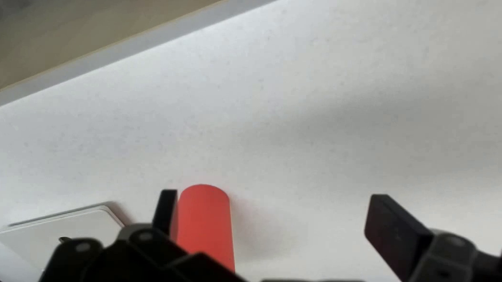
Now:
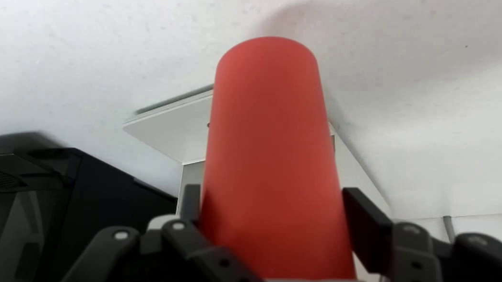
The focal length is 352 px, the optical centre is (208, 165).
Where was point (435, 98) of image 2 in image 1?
hidden
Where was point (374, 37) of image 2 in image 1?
[155, 196]
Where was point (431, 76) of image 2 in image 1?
hidden
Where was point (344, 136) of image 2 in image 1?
hidden
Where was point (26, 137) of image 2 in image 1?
out of view
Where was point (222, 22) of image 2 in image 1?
[67, 176]
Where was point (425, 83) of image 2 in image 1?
hidden
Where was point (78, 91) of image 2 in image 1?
out of view
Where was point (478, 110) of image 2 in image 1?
hidden
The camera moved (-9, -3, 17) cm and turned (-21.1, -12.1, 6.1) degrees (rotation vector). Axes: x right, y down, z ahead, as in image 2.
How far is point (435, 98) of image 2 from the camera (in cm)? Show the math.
In image 1: hidden, so can't triangulate
Estimated depth: about 28.8 cm
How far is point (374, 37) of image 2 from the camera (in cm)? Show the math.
In image 1: (155, 196)
Lens distortion: small
Without the rotation = (155, 196) rotated by (21.1, 12.1, -6.1) degrees = (226, 65)
Shift in x = 226 - 374 = -148 px
Pixels from centre = 226 - 208 = 18 px
Depth = (focal length * move right - pixels from centre * move ahead) / shift = (352 * (-9) - 18 * 17) / (-148) = (-3168 - 306) / (-148) = -3474 / (-148) = 23.5 cm
